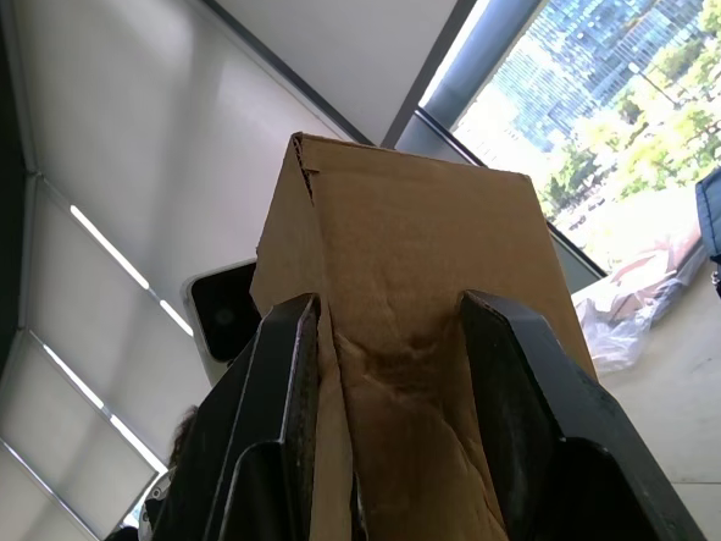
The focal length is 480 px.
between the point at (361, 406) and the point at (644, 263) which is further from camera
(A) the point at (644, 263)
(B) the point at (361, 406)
A
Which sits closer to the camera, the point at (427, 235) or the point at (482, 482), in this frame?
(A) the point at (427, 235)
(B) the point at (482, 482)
B
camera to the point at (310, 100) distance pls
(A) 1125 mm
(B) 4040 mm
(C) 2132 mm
A
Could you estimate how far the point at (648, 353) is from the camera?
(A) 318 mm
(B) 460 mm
B
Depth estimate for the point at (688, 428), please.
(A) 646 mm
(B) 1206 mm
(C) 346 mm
C
